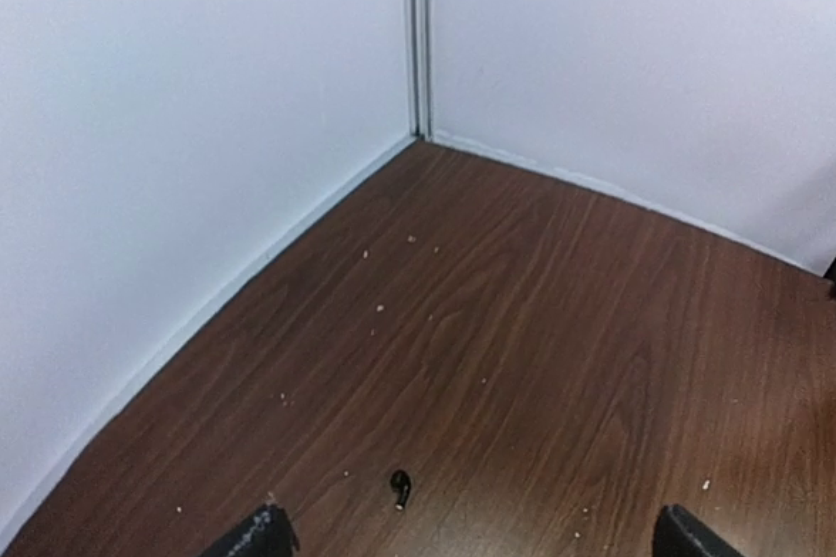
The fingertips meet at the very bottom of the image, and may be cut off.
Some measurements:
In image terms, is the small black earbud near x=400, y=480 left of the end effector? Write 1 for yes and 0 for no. 1
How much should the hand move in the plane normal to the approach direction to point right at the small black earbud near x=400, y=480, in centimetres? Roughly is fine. 6 to the left, 20 down
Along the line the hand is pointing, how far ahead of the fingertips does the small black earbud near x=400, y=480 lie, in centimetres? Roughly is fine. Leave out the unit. 20
